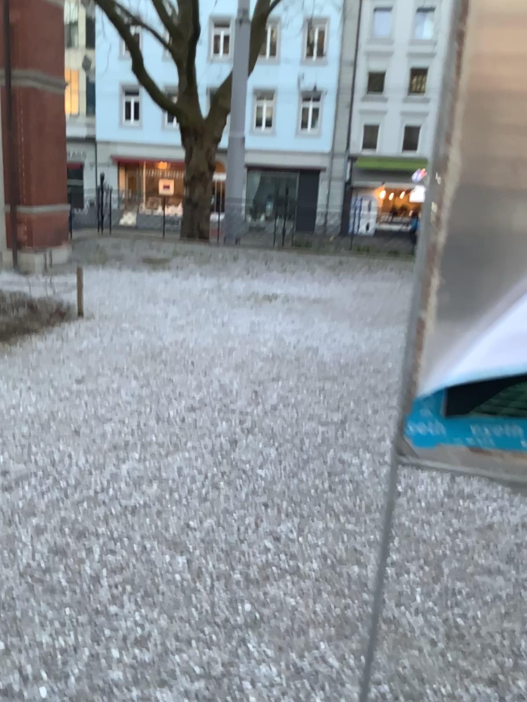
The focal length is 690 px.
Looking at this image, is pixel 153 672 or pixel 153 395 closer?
pixel 153 672

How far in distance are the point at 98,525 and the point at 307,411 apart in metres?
2.05

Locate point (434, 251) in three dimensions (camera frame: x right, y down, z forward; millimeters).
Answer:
(346, -201, 1399)

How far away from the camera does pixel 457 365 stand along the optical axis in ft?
4.43

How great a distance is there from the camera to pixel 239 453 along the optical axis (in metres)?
3.98

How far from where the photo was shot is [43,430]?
419 centimetres

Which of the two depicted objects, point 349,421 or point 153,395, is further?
point 153,395

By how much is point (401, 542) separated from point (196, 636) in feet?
3.74

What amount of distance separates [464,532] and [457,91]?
2.37 metres

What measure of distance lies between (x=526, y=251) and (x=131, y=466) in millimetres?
2809

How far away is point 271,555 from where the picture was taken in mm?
2909

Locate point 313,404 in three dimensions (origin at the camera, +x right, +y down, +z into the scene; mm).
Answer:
(361, 387, 4919)

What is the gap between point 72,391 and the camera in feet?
16.3

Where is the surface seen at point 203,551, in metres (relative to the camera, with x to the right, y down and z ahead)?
(-0.26, 0.85, 2.90)

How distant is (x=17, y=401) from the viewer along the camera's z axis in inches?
185

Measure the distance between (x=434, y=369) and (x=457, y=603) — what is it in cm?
163

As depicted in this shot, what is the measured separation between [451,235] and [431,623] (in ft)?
5.60

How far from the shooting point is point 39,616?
239 cm

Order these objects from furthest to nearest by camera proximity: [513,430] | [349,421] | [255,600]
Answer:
[349,421]
[255,600]
[513,430]

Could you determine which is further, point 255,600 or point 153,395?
point 153,395

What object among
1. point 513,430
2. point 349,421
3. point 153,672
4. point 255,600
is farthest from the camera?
point 349,421

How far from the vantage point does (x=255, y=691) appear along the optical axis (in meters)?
2.11

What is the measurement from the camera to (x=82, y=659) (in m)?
2.19
